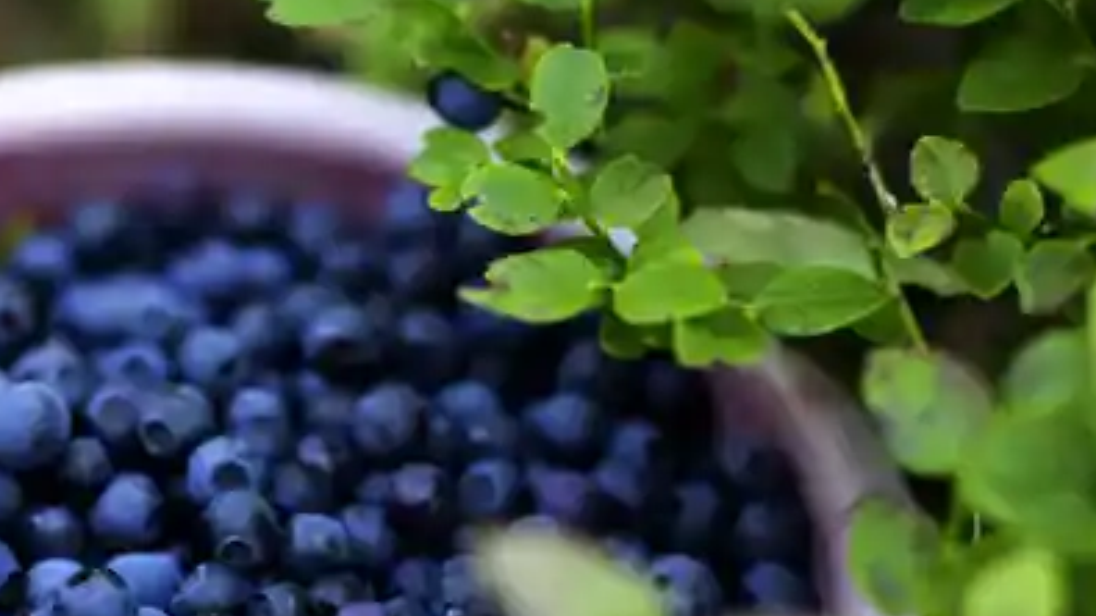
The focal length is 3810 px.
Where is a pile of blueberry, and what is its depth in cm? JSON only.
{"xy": [84, 614], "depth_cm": 33.5}
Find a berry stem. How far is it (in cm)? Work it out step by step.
Location: (867, 167)
Endpoints: (803, 12), (922, 345)
Apparent size = sqrt((922 - 803)^2 + (345 - 12)^2) = 354 px
Physical size ≈ 3.0 cm
Depth = focal length * physical size / apparent size = 3810 * 3.0 / 354 = 32.3 cm
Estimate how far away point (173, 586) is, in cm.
34.5
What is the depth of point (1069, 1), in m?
0.34
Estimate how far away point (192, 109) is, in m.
0.39
